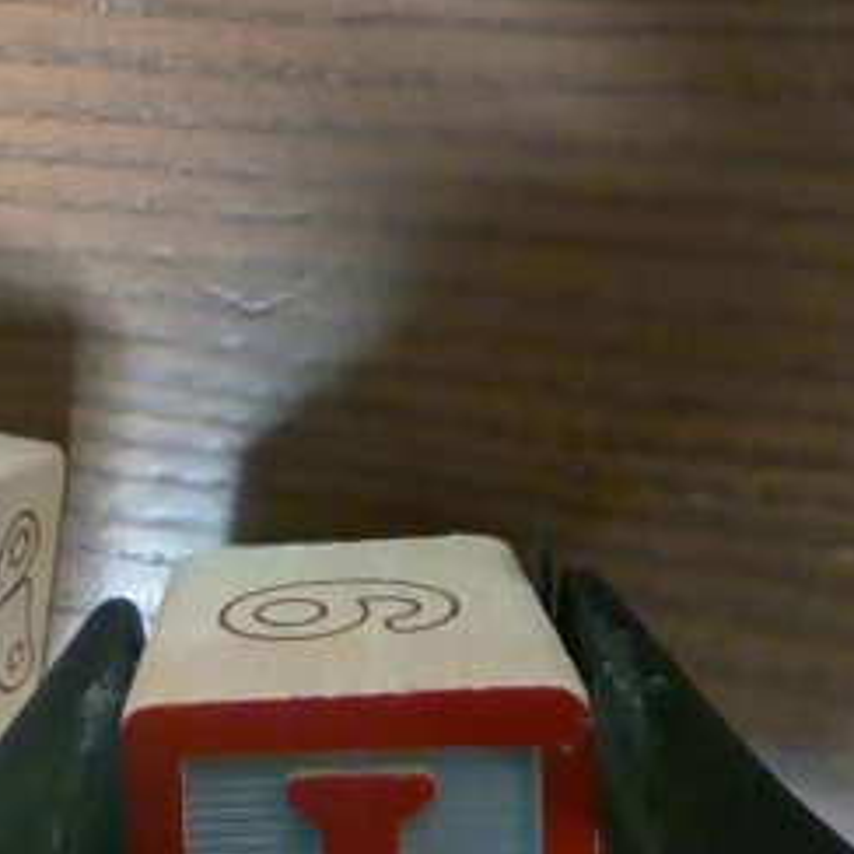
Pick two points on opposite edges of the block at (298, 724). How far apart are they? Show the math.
True span ≈ 3.0 cm
Edges: (124, 724), (589, 724)
Span in pixels = 589 - 124 = 465 px
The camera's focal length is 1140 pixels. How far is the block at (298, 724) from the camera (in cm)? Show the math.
Distance = focal length · true span / span in pixels = 1140 · 3.0 / 465 = 7.4 cm
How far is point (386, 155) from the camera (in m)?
0.109
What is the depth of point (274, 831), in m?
0.073
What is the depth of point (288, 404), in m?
0.112
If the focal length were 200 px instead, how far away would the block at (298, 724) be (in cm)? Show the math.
Distance = focal length · true span / span in pixels = 200 · 3.0 / 465 = 1.3 cm
